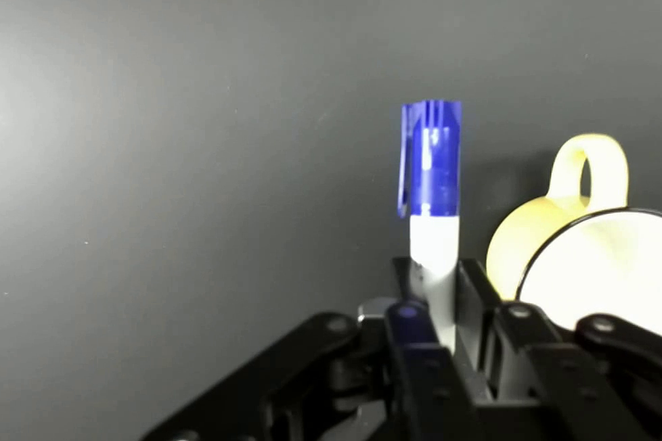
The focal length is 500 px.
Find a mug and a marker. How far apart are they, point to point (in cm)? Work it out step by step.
Mug: pixel (591, 255), depth ≈ 28.8 cm
Marker: pixel (428, 191), depth ≈ 15.7 cm
Difference across the image ≈ 11.8 cm
Depth difference = 28.8 - 15.7 = 13.1 cm
Total distance = √(difference across the image² + depth difference²) = √(11.8² + 13.1²) = 17.6 cm
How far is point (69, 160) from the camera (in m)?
0.319
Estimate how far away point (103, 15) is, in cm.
29.8
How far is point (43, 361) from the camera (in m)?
0.353
